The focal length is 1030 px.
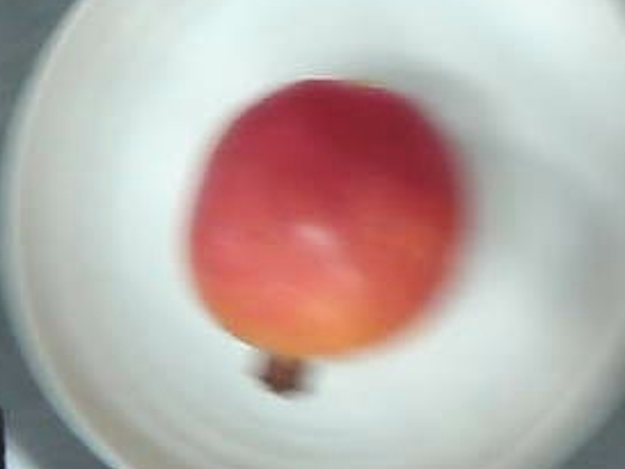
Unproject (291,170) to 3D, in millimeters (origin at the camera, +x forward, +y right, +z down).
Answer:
(250, -5, -16)

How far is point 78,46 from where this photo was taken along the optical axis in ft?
1.076

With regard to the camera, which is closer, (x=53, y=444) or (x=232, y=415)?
(x=232, y=415)

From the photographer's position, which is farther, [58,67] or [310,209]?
[58,67]

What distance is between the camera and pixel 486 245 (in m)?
0.314

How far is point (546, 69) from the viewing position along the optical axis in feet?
1.016

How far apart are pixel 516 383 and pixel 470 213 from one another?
5.3 centimetres

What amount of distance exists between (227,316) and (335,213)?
46 millimetres

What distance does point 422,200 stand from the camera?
25.4 centimetres

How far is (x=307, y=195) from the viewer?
248 mm

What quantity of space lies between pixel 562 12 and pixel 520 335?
0.097 metres

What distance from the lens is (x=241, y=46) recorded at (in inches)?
13.36

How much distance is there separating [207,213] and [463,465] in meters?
0.104

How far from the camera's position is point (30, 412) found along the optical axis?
348 mm

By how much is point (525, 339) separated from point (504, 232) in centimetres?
3.3

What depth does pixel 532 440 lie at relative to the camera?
28.9 cm

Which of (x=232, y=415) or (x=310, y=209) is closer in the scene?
(x=310, y=209)

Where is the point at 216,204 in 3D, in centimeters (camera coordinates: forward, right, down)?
(26.1, -2.4, -0.8)

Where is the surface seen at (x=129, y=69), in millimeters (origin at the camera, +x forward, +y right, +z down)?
(335, -58, -53)

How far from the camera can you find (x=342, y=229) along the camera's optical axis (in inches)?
9.75

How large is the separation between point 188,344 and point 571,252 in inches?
4.81

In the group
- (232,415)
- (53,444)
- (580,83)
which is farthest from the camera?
(53,444)

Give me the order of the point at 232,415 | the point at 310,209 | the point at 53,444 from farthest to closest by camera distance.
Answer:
the point at 53,444 > the point at 232,415 > the point at 310,209
